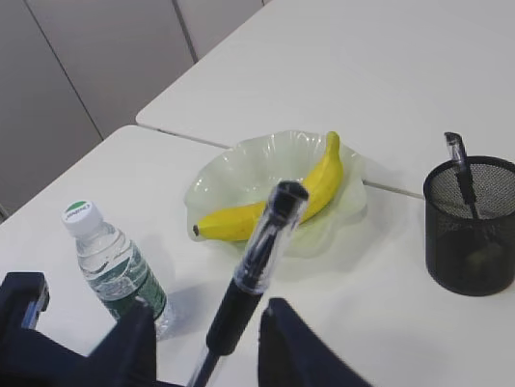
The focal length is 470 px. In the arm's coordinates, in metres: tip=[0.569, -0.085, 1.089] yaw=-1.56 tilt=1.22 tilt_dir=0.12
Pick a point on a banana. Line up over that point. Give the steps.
Banana: at (230, 224)
Going straight down, the gripper lands: below the picture
Error right in the picture: about -0.050 m
Error up in the picture: about 0.307 m
Picture right, in the arm's axes = (cos(yaw), sin(yaw)) = (cos(-1.56), sin(-1.56)) = (0.011, -1.000)
Picture up, in the arm's axes = (-sin(yaw), cos(yaw)) = (1.000, 0.011)
Move = error right * picture right + error up * picture up = -0.050 * (0.011, -1.000) + 0.307 * (1.000, 0.011) = (0.306, 0.053) m
Target = tip + move = (0.569, -0.085) + (0.306, 0.053) = (0.875, -0.032) m
Distance to move = sqrt(0.306^2 + 0.053^2) = 0.311 m
Lined up before the move (within 0.02 m)? 0.311 >= 0.02, so no
